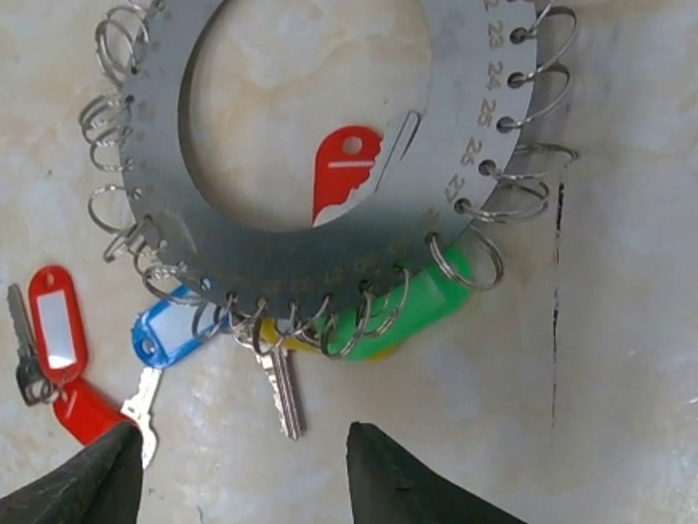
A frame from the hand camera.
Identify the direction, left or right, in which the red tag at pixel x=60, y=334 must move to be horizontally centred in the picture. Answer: right
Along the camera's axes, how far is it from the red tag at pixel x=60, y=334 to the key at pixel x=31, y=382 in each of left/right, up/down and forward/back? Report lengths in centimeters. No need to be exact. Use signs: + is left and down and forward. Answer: (2, 2, 1)
